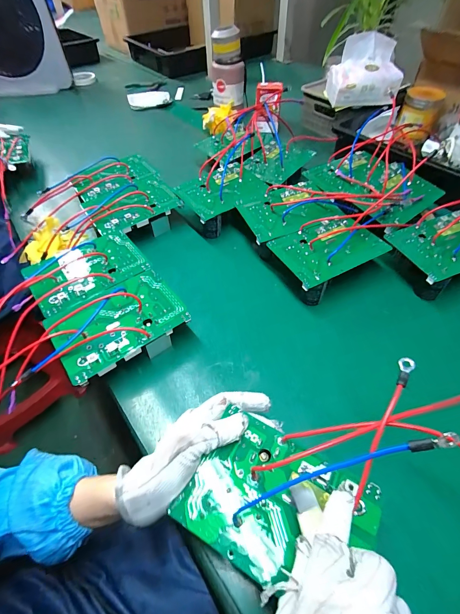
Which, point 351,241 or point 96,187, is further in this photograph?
point 96,187

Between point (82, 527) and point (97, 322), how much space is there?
0.211 m

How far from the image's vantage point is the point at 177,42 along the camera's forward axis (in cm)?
142.6

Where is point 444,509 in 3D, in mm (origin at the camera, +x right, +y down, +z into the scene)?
(215, 202, 312)

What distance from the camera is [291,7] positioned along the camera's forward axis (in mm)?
1099

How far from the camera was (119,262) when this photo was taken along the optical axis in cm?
46.2

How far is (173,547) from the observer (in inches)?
13.60

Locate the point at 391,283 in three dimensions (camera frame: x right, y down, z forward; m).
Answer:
(0.272, -0.040, 0.517)

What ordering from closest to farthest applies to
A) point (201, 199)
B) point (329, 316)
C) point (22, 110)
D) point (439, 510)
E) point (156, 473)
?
point (156, 473), point (439, 510), point (329, 316), point (201, 199), point (22, 110)

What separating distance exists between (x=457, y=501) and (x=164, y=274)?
1.536ft

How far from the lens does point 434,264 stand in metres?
0.451

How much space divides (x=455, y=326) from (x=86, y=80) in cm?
154.2

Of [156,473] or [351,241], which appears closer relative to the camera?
[156,473]

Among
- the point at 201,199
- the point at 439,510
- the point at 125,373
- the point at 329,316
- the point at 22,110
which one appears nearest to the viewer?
the point at 439,510

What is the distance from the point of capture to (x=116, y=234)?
1.639ft

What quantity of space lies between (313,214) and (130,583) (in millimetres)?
558

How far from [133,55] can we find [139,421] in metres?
1.723

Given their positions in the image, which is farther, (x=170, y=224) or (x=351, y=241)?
(x=170, y=224)

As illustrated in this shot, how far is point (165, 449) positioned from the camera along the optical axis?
0.273 m

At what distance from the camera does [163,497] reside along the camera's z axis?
0.263 m

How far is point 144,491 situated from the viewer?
25.8cm

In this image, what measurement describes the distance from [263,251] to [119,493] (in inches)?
15.61

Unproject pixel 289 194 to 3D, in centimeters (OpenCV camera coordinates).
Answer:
(10.6, -20.3, 54.5)
